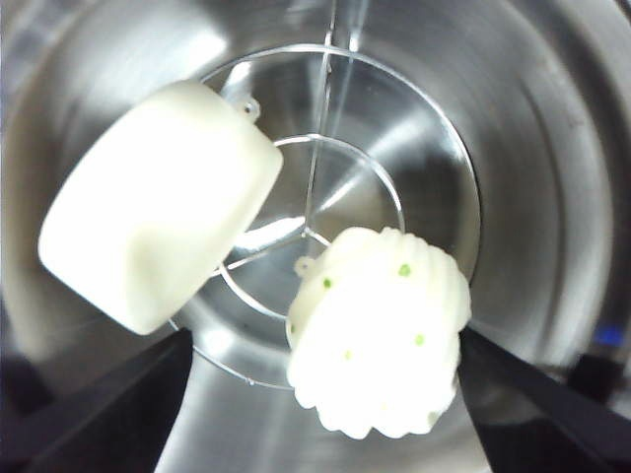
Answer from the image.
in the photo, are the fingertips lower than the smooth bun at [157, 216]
Yes.
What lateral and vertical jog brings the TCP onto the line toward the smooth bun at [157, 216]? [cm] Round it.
You'd go 4 cm to the left and 4 cm up.
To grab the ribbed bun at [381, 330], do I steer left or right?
Going by the photo, right.
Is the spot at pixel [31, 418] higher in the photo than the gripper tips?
No.
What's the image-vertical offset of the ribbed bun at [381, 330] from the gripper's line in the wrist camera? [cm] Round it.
Move 1 cm up.
